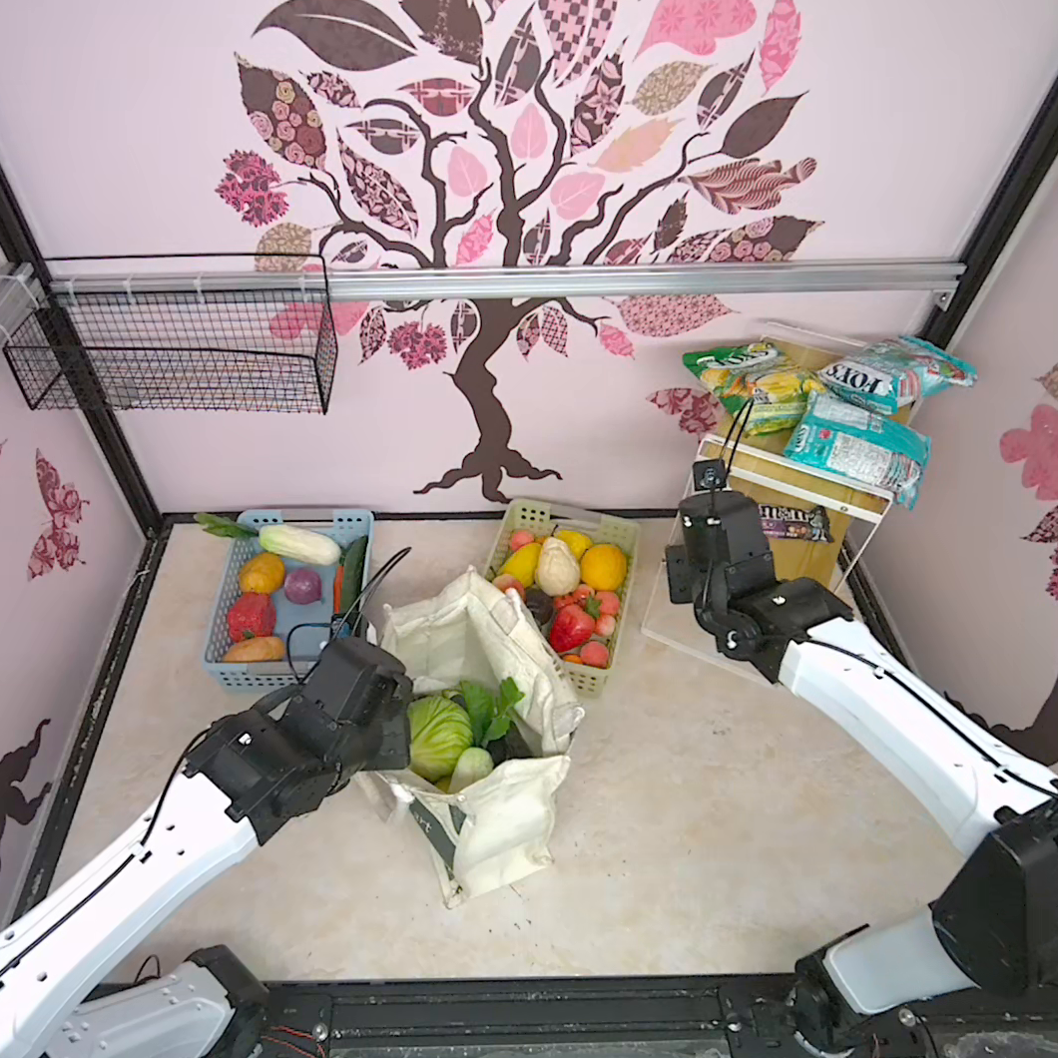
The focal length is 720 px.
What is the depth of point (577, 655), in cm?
102.2
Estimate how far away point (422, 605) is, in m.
0.814
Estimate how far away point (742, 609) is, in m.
0.599
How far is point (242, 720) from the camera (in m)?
0.527
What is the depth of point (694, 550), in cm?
65.0
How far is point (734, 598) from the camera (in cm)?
62.2
